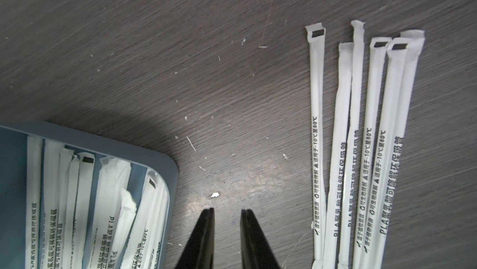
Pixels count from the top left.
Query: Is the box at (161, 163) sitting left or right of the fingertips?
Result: left
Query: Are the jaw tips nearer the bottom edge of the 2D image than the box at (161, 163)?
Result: yes
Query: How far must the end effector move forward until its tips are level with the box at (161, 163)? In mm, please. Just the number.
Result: 71
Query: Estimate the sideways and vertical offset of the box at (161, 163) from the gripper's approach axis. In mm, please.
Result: left: 67; down: 30
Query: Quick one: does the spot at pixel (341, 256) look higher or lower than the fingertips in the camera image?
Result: lower
